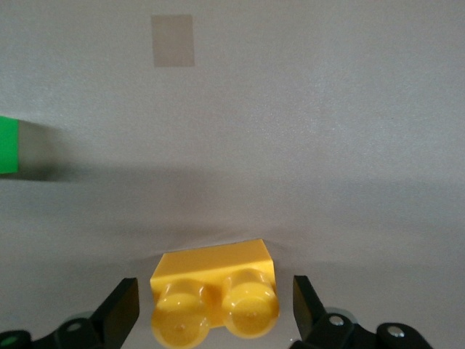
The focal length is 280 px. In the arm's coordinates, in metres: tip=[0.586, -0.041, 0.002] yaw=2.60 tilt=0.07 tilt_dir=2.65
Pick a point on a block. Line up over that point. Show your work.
Block: pixel (214, 291)
Spot straight below the gripper: (217, 284)
Error right in the image ≈ 0.000 m
Error up in the image ≈ 0.008 m (as if seen from straight overhead; perspective puts the point's pixel below the landing spot)
Image right, in the arm's axes = (cos(yaw), sin(yaw)) = (cos(2.60), sin(2.60)) = (-0.857, 0.516)
Image up, in the arm's axes = (-sin(yaw), cos(yaw)) = (-0.516, -0.857)
Move = error right · image right + error up · image up = 0.000 · (-0.857, 0.516) + 0.008 · (-0.516, -0.857) = (-0.004, -0.007) m
New position = tip + move = (0.586, -0.041) + (-0.004, -0.007) = (0.582, -0.048) m
Length of the move = √((-0.004)² + (-0.007)²) = 0.008 m
Lined up already (within 0.02 m)? 0.008 < 0.02, so yes
